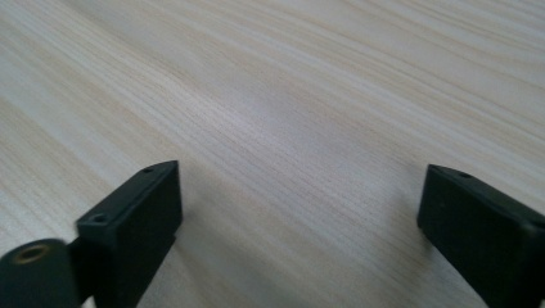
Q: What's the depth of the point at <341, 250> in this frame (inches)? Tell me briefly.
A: About 3.8 inches from the camera.
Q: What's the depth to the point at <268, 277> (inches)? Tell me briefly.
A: Around 3.6 inches.
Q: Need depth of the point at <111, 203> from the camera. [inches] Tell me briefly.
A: The camera is 2.4 inches from the point at <111, 203>.
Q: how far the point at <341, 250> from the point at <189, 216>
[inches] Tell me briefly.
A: That's roughly 2.2 inches.
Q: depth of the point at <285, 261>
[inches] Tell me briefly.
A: About 3.7 inches from the camera.
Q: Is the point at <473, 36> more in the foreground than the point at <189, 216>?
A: no
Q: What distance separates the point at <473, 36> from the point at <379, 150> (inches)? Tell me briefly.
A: Roughly 3.4 inches in a straight line.
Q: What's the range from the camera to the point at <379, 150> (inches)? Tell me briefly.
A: I'd say 4.4 inches.
